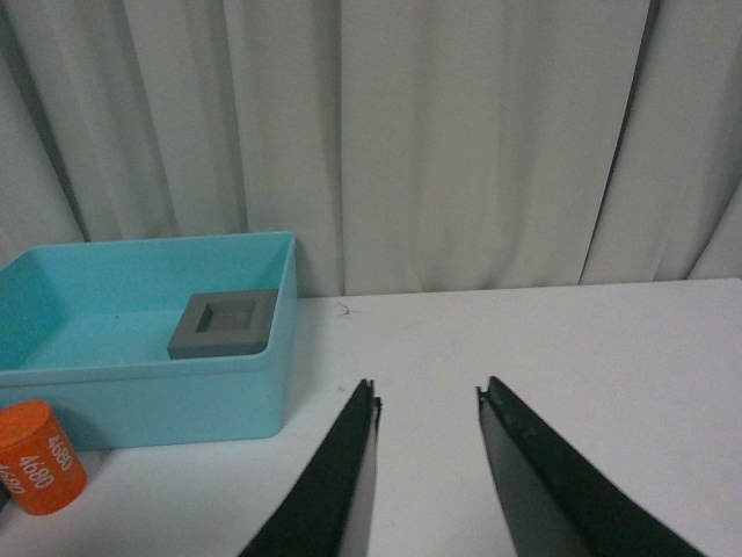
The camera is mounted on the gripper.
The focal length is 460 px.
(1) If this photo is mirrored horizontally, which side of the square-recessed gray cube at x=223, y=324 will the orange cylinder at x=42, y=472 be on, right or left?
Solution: right
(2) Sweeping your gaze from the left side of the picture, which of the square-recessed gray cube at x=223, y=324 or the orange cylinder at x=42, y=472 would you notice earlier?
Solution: the orange cylinder
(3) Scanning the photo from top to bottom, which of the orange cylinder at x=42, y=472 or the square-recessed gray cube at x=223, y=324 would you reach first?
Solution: the square-recessed gray cube
